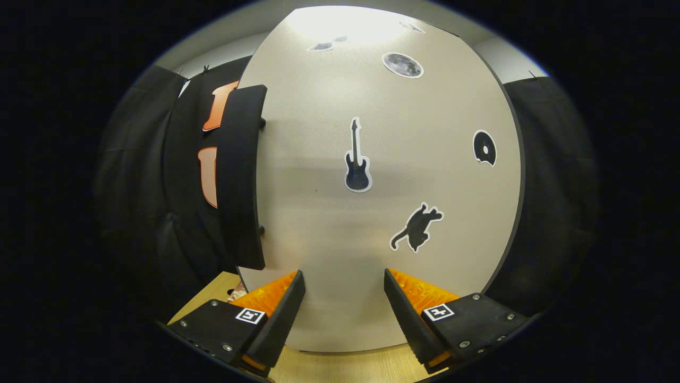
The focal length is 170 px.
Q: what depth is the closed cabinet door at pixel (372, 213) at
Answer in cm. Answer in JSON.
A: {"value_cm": 13.9}
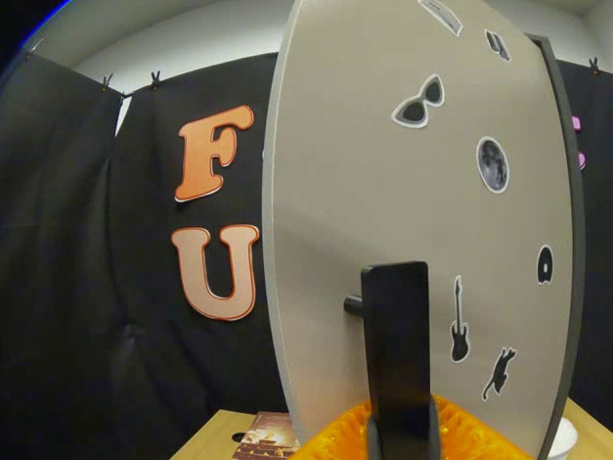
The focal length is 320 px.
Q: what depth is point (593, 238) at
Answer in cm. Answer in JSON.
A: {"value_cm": 29.3}
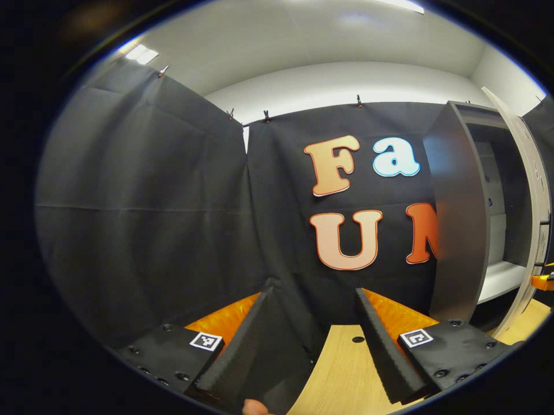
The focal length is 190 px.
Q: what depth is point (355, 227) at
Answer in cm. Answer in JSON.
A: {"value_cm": 76.9}
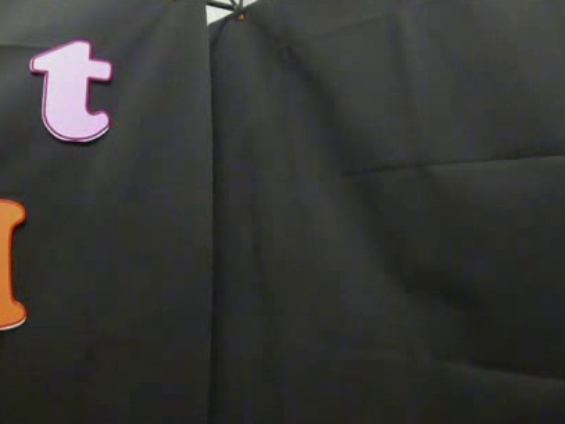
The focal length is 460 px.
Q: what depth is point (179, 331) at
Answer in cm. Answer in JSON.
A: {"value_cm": 44.1}
